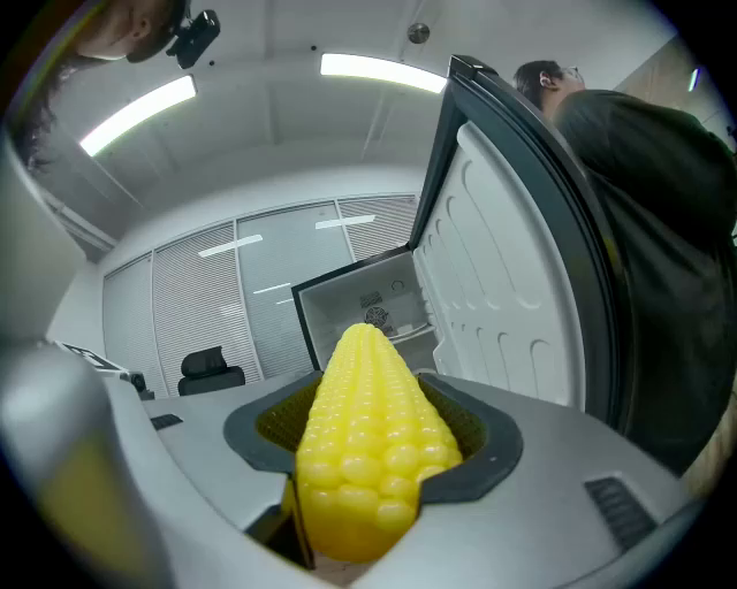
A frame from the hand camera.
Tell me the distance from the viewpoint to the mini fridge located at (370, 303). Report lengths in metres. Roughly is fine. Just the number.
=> 0.7
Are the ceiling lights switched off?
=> No, they are lit.
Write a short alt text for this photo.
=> A gripper holds a yellow corn cob near an open fridge in a bright office-like room.
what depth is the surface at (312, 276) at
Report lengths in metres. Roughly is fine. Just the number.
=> 1.6
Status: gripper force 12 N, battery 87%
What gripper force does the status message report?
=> 12 N
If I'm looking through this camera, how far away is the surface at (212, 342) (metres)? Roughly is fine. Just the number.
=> 1.2
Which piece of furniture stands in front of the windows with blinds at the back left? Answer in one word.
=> Chair
